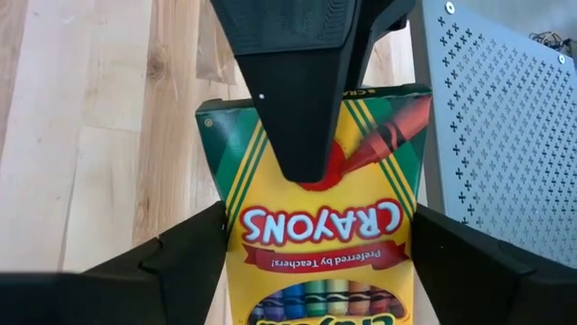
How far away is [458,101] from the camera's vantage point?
0.675ft

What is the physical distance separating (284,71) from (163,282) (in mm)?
54

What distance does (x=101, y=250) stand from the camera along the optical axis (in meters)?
0.226

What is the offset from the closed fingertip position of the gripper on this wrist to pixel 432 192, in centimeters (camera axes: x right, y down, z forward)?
(8.1, 0.0, 7.9)

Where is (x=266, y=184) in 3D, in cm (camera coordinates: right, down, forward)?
(-0.7, 0.6, 9.0)

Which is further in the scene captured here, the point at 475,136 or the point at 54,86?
the point at 54,86

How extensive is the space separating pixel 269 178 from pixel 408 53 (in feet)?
1.378

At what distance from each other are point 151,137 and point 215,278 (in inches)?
7.91

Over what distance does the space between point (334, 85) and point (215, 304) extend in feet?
0.808

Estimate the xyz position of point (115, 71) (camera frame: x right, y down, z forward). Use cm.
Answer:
(-15.0, -8.0, 25.2)

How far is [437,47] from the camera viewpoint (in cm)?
20.5

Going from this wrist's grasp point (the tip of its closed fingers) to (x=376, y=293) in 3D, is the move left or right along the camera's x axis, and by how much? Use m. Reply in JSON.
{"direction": "right", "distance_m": 0.019}

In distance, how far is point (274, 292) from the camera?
0.098 metres

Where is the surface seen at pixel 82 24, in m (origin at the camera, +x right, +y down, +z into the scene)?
(-0.175, -0.118, 0.246)

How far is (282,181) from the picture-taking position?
90mm

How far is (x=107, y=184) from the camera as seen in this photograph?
0.235 metres

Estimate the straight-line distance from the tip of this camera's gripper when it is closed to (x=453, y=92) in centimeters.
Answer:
15.7

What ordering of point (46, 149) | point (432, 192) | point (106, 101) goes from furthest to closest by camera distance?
point (106, 101)
point (46, 149)
point (432, 192)

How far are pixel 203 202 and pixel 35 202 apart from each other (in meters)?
0.121

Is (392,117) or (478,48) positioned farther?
(478,48)

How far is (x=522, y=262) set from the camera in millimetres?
62

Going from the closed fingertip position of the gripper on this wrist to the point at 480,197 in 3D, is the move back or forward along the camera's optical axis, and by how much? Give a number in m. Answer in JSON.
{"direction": "forward", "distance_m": 0.089}

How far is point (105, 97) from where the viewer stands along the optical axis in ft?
0.802

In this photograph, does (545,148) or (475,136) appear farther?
(545,148)

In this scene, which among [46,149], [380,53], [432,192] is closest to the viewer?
[432,192]

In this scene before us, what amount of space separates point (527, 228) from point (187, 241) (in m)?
0.252

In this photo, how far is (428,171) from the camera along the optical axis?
0.627 feet
